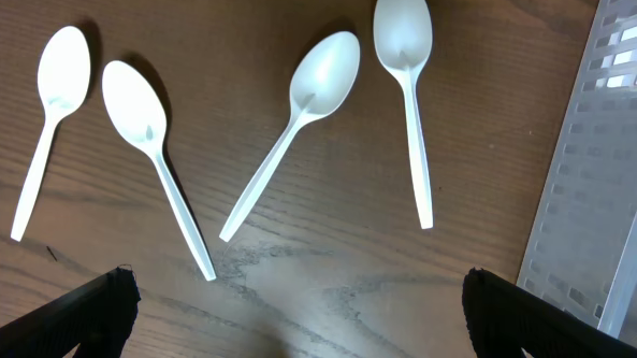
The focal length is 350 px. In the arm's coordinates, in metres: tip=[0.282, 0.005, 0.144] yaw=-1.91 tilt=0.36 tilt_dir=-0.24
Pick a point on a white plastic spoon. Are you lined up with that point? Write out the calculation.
White plastic spoon: at (326, 73)
Where the gripper would land: (301, 190)
Offset right in the picture ≈ 0.015 m
Offset up in the picture ≈ 0.081 m
Picture right, in the arm's axes = (cos(yaw), sin(yaw)) = (cos(-1.91), sin(-1.91)) = (-0.333, -0.943)
Picture up, in the arm's axes = (-sin(yaw), cos(yaw)) = (0.943, -0.333)
Move = offset right × picture right + offset up × picture up = 0.015 × (-0.333, -0.943) + 0.081 × (0.943, -0.333) = (0.071, -0.041) m
Goal = tip + move = (0.282, 0.005) + (0.071, -0.041) = (0.353, -0.036) m
Length of the move = √(0.071² + (-0.041)²) = 0.082 m
Lined up (within 0.02 m)? 0.082 ≥ 0.02, so no
